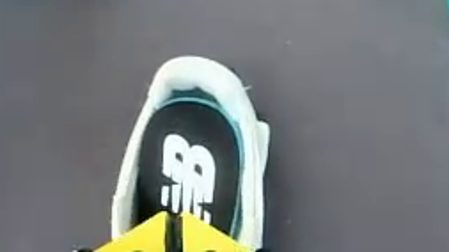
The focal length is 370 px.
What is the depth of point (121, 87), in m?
0.314
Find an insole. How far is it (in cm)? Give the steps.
Pixel: (190, 146)
Opposite edges: (139, 159), (238, 165)
Apparent size = √((238 - 139)² + (165 - 159)²) = 99 px
Physical size ≈ 5.5 cm
Depth = focal length · physical size / apparent size = 370 · 5.5 / 99 = 20.6 cm
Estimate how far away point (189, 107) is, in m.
0.197
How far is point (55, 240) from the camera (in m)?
0.269
